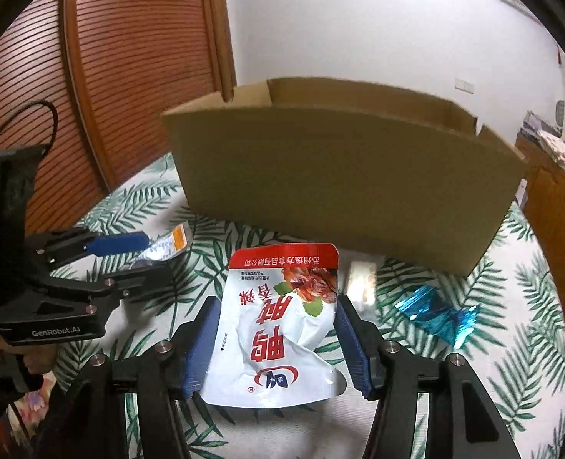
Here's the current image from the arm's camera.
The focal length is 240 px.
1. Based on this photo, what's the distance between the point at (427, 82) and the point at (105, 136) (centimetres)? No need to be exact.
Close to 204 centimetres.
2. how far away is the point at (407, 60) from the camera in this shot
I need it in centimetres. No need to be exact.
It's about 127 centimetres away.
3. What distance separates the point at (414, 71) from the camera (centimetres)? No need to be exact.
130 centimetres, roughly.
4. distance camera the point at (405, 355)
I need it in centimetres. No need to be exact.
I'd estimate 7 centimetres.
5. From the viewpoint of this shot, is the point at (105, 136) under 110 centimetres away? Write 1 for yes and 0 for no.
1
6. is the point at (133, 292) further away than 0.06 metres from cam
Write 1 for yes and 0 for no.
1
